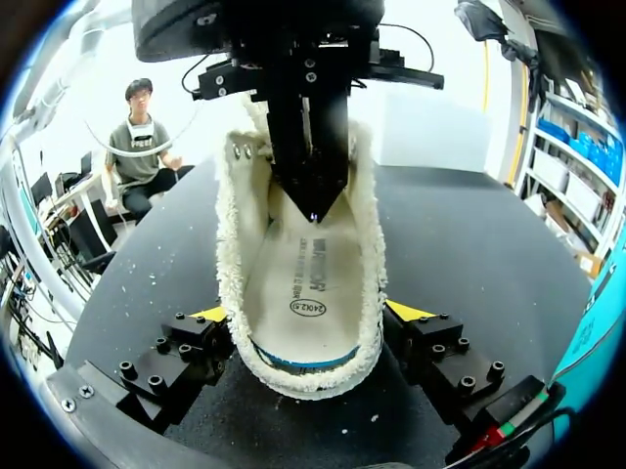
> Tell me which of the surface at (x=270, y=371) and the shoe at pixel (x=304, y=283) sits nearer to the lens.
surface at (x=270, y=371)
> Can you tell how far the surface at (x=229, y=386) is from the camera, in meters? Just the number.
0.083
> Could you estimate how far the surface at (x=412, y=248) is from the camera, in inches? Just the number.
6.6
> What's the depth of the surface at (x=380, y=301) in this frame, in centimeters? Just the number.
7.7
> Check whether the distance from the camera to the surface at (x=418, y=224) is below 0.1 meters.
no
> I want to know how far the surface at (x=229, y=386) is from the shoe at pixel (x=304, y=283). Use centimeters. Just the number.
7.5
